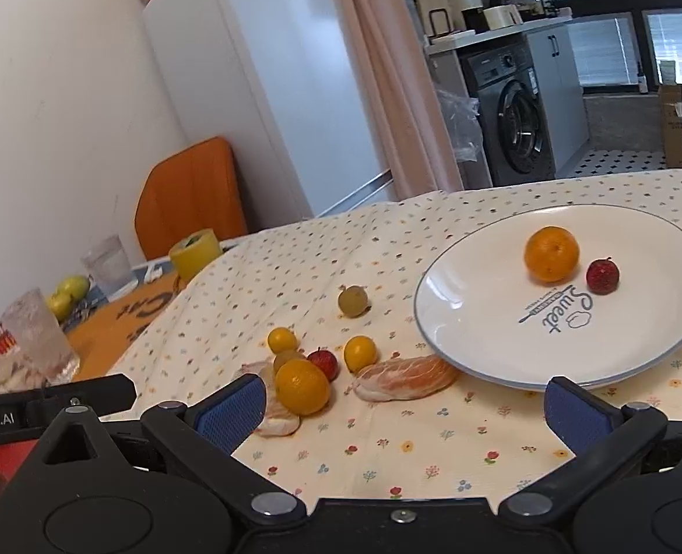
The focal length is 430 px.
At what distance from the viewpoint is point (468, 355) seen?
25.7 centimetres

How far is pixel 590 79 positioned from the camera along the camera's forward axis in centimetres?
221.0

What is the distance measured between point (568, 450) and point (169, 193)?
1.33m

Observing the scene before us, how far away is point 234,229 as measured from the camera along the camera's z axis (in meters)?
1.15

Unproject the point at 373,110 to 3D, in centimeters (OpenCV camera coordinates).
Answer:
(8.7, -49.0, 121.3)

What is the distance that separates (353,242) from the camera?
53.1 centimetres

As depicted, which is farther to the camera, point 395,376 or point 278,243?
point 278,243

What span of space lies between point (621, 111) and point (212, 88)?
2.29m

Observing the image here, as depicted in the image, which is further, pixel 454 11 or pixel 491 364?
pixel 454 11

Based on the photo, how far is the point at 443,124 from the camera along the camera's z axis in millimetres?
1292

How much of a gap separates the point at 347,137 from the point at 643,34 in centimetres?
207.0

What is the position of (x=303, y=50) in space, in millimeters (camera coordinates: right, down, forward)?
(-116, -597, 1041)

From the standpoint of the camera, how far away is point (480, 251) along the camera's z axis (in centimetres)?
34.2

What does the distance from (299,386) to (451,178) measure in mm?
1206

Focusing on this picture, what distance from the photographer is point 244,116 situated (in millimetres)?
1087

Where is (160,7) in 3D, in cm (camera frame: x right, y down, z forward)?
(-59.5, -82.2, 107.8)

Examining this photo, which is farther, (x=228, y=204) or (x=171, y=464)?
(x=228, y=204)

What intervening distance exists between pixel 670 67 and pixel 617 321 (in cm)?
254.1

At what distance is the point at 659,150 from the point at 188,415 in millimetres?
2792

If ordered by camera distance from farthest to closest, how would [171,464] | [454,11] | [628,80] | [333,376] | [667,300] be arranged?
[628,80]
[454,11]
[333,376]
[667,300]
[171,464]

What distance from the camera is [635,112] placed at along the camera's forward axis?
200.2cm

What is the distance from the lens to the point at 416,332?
1.070ft

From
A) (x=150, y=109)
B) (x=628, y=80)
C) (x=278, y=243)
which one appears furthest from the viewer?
(x=628, y=80)
